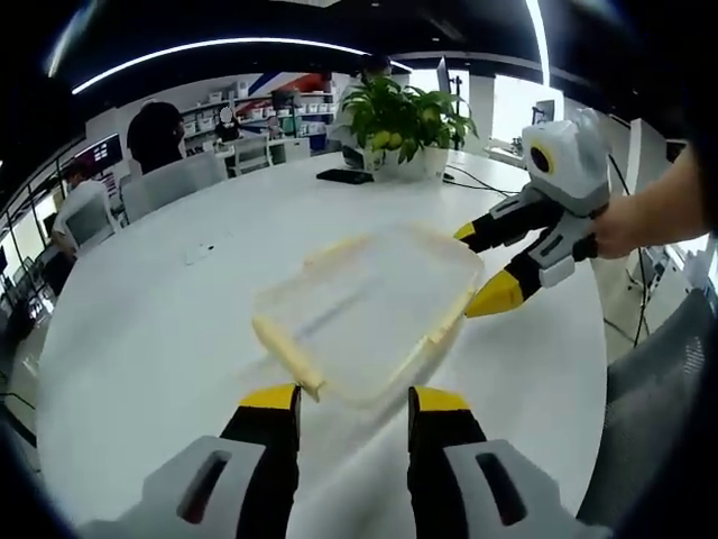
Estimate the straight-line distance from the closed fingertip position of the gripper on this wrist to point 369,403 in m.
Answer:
0.06

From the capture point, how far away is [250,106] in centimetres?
398.9

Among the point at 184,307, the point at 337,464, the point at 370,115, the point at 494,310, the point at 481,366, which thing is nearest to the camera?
the point at 337,464

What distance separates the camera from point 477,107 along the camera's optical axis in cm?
379.4

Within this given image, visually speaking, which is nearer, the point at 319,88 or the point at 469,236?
the point at 469,236

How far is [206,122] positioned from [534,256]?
19.136 ft

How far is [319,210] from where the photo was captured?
0.46 m

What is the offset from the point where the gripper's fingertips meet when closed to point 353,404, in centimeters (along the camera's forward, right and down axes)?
(3.5, 0.2, 4.3)

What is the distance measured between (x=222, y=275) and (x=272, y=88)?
613.2 cm

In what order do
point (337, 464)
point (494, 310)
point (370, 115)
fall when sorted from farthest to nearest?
1. point (370, 115)
2. point (494, 310)
3. point (337, 464)

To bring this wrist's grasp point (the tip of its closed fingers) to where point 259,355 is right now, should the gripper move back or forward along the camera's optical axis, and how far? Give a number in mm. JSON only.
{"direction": "forward", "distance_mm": 70}

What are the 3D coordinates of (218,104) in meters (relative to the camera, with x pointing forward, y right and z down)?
(3.527, -3.019, -3.837)

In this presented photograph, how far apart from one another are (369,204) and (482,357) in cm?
37.7

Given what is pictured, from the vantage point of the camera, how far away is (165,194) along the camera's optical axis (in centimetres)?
65.8

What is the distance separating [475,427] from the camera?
6.5 centimetres

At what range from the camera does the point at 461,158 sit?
44.92 inches

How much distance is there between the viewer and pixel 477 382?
167 millimetres

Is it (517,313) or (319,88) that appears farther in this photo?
(319,88)

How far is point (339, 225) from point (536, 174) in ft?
1.02

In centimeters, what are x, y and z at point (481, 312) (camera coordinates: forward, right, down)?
(16.1, 9.6, 2.6)

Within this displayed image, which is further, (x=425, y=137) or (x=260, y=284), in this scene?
(x=425, y=137)

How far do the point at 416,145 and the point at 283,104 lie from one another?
4.11m

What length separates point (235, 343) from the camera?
20.4cm

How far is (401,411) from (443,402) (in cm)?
8.4

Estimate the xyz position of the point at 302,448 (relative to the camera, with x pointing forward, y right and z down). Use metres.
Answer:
(0.131, -0.036, 0.118)

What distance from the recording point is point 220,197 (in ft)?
2.01

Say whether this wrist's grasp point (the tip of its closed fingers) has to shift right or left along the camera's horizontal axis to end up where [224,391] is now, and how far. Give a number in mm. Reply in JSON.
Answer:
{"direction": "left", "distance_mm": 107}
